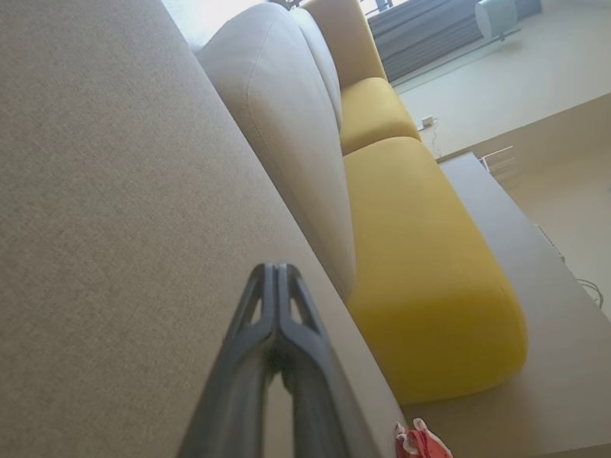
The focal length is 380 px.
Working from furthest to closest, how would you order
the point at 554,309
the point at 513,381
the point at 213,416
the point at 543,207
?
the point at 543,207, the point at 554,309, the point at 513,381, the point at 213,416

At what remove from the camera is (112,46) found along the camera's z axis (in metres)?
0.258

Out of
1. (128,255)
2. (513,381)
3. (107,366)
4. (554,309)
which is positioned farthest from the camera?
(554,309)

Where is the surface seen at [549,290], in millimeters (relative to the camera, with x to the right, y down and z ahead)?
(721, 183, 1170)

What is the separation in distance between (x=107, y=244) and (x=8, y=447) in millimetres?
97

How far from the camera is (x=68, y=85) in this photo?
204 millimetres

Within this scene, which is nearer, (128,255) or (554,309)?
(128,255)

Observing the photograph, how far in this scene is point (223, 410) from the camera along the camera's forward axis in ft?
0.199

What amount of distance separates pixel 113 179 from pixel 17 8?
103mm

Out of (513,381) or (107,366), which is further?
(513,381)

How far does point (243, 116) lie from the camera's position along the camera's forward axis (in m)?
0.659

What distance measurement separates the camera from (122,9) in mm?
294

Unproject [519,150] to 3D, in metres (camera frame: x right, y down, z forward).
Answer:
(1.111, -0.407, 2.072)

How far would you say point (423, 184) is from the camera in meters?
1.355

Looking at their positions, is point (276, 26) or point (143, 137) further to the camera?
point (276, 26)

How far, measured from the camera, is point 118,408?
0.166 m

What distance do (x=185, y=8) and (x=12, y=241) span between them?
64.29 inches

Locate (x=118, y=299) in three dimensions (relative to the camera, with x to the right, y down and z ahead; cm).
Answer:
(-9.4, 3.6, 18.4)

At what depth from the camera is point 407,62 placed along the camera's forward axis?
3.722 m

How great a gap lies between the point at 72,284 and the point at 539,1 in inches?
175.56

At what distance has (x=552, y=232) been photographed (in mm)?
1753

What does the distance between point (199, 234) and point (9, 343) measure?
14.6 cm

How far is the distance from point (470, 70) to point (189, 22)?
93.36 inches
